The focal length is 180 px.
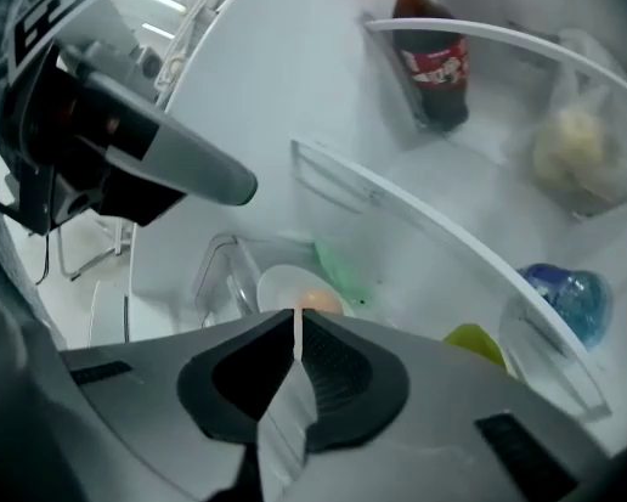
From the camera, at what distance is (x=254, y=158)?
7.94 inches

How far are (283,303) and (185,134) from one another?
19.8 centimetres

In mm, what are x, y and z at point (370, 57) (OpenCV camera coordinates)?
(92, -274, 178)

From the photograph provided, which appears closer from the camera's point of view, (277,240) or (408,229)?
(277,240)

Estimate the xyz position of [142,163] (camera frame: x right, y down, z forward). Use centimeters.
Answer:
(-7.7, -3.7, 5.7)

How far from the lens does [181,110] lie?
0.388ft

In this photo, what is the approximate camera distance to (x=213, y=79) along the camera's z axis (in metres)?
0.115

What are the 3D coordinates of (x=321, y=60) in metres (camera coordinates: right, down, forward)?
(0.016, -0.228, 0.154)

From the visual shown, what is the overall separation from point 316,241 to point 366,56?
1.090ft

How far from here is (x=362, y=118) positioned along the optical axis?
25.2 cm

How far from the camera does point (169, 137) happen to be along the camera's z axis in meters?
0.057

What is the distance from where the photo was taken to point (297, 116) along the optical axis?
7.60 inches

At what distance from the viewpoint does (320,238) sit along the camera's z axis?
38.4 cm

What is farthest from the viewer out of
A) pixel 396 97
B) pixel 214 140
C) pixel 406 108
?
pixel 406 108

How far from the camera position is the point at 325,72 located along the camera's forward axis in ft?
0.551

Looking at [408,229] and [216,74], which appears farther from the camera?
[408,229]

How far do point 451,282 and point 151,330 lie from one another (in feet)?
1.661

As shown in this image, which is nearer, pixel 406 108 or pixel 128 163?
pixel 128 163

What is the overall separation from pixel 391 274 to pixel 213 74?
17.45 inches

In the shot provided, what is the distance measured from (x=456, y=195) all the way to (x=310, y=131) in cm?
31.2

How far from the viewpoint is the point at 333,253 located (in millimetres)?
351

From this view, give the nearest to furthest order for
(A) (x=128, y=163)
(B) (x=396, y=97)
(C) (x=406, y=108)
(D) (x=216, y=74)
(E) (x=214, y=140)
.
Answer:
(A) (x=128, y=163)
(D) (x=216, y=74)
(E) (x=214, y=140)
(B) (x=396, y=97)
(C) (x=406, y=108)

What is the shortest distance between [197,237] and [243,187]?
0.628ft
